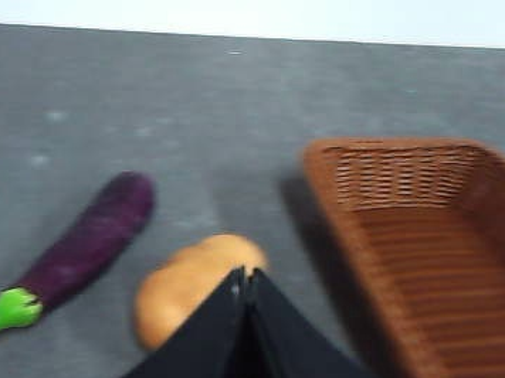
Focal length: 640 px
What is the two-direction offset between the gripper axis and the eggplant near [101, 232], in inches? left 3.9 in, down 5.0 in
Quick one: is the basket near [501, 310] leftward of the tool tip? no
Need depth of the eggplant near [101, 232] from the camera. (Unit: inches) about 17.2 in
